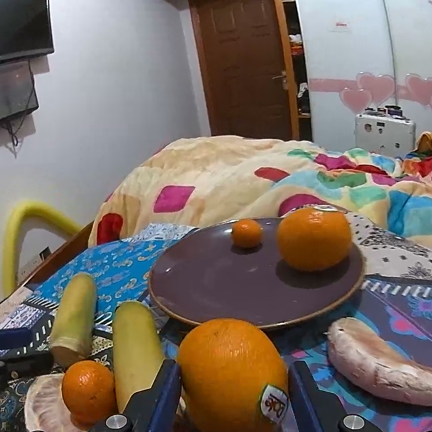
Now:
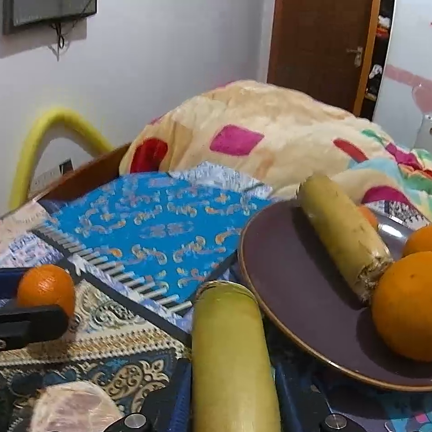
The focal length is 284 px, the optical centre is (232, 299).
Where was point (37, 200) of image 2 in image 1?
[24, 285]
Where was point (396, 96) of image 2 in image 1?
[327, 106]
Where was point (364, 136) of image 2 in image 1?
[290, 157]
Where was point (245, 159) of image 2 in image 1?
[181, 212]
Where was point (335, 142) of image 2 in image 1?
[257, 172]
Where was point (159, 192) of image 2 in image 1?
[108, 255]
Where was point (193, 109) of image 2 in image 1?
[136, 179]
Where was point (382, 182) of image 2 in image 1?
[293, 192]
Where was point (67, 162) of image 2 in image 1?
[46, 249]
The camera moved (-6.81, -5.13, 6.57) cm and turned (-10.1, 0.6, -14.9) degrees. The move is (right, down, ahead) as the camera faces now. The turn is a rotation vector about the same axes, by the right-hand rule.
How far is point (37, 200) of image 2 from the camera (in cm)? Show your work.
Same point in image 1: (24, 285)
Lens distortion: too large to triangulate
Estimated depth ≈ 42.8 cm
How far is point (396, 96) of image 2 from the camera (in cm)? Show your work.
Same point in image 1: (327, 106)
Lens distortion: too large to triangulate
Estimated depth ≈ 121.7 cm
